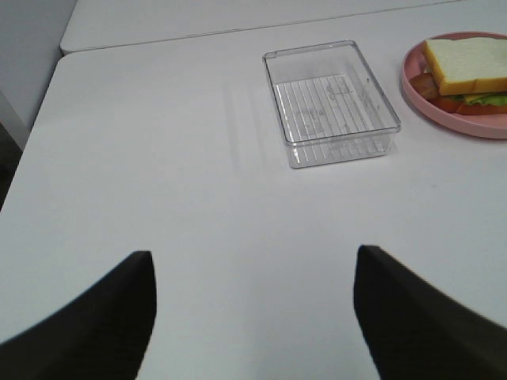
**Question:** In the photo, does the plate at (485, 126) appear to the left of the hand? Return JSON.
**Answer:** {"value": false}

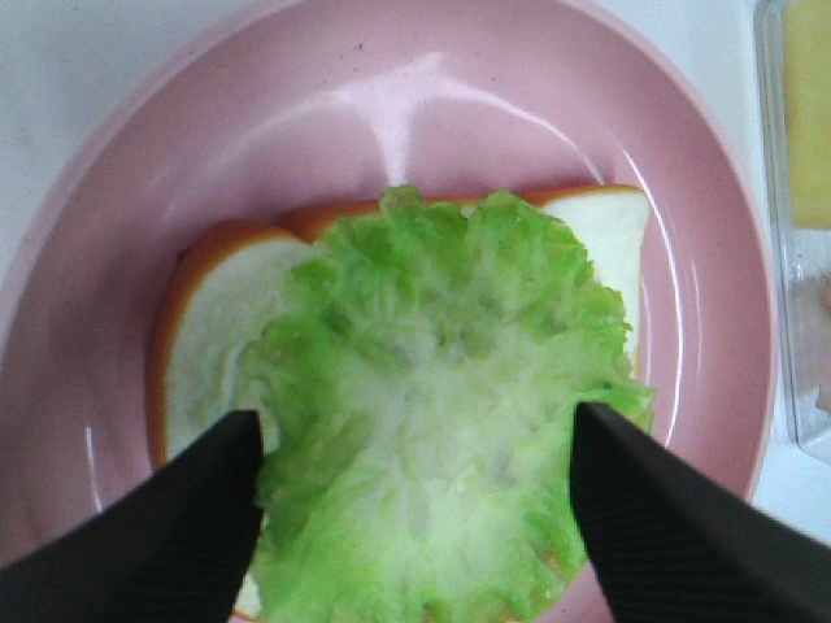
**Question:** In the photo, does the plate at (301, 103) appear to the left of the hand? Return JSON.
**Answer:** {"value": true}

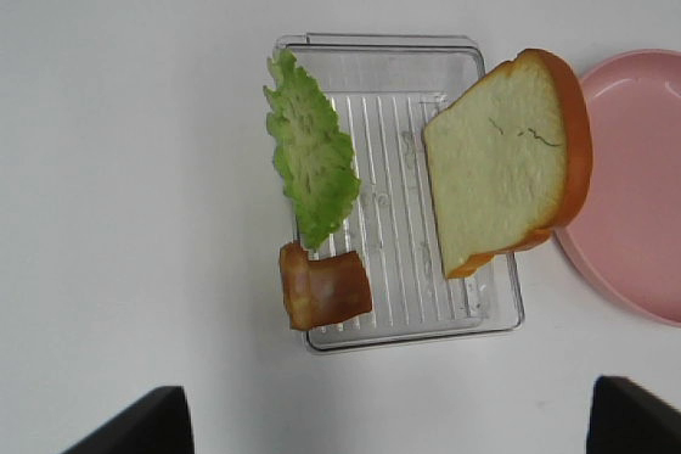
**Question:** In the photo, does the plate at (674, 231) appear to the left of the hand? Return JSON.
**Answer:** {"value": false}

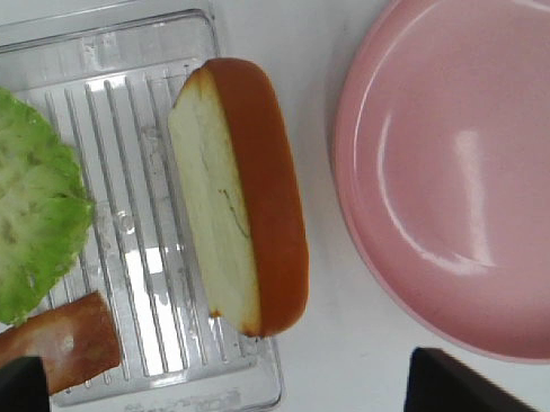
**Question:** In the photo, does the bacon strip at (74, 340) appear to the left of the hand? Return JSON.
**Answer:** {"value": true}

